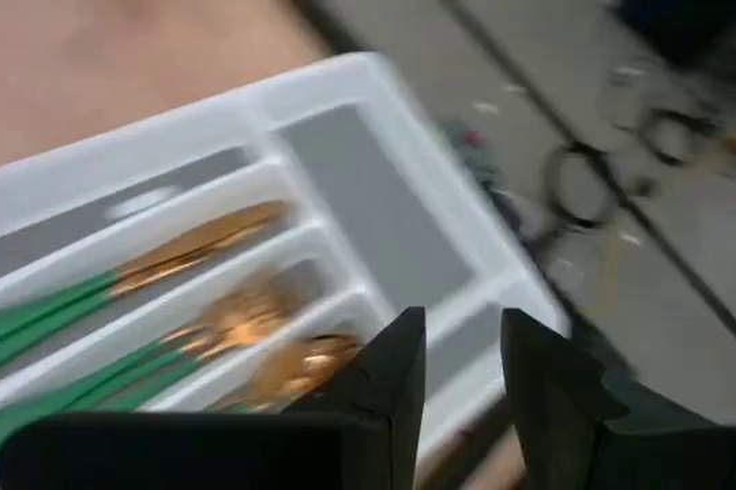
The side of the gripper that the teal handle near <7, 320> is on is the left.
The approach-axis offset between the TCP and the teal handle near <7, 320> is 15.0cm.
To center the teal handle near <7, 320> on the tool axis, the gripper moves 27.7cm left and 8.6cm down.
